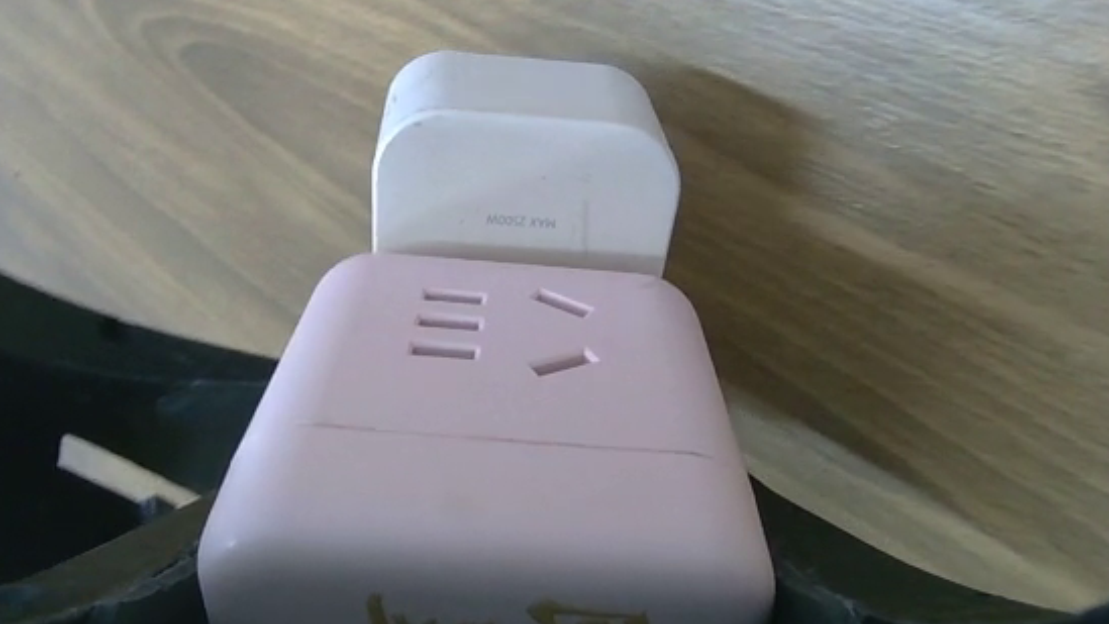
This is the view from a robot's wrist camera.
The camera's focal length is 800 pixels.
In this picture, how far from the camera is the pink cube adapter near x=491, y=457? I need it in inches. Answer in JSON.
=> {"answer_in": 3.2}
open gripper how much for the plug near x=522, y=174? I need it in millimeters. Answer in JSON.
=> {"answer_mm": 43}
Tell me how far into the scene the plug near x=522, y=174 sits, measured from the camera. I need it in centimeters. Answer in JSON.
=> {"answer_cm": 11.3}
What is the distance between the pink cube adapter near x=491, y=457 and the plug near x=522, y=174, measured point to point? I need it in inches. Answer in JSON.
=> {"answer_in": 1.9}
